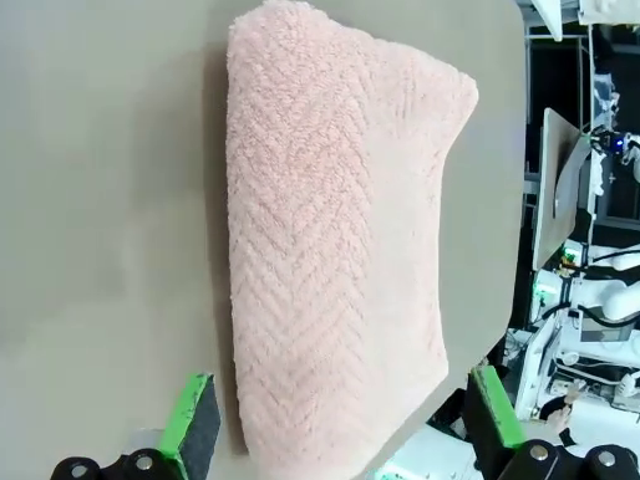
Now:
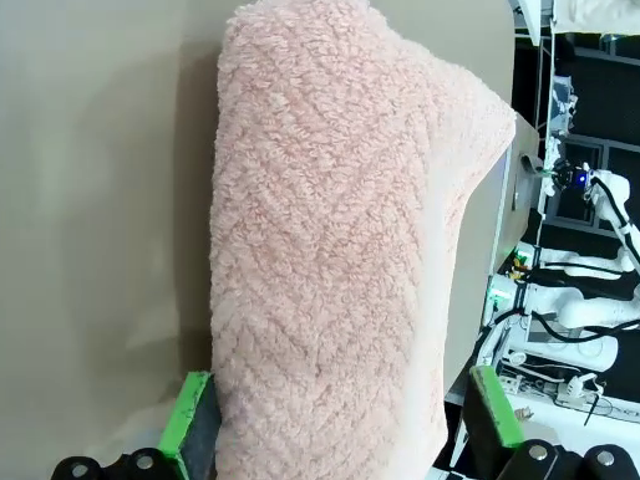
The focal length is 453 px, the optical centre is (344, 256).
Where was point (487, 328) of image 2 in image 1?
[535, 326]
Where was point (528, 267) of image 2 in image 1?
[576, 265]
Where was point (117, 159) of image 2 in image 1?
[165, 113]
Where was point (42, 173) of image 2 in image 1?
[120, 117]
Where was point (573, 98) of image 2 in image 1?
[615, 96]
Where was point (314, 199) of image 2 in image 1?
[282, 126]
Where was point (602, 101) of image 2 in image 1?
out of view
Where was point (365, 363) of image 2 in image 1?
[327, 240]
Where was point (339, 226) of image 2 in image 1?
[299, 142]
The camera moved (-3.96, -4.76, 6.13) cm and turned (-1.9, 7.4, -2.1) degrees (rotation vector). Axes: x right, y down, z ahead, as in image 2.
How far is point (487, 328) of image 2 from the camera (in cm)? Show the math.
Same point in image 1: (535, 326)
Lens distortion: too large to triangulate
Depth ≈ 175.8 cm
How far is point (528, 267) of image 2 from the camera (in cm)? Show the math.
Same point in image 1: (576, 265)
Lens distortion: too large to triangulate
Depth ≈ 220.3 cm
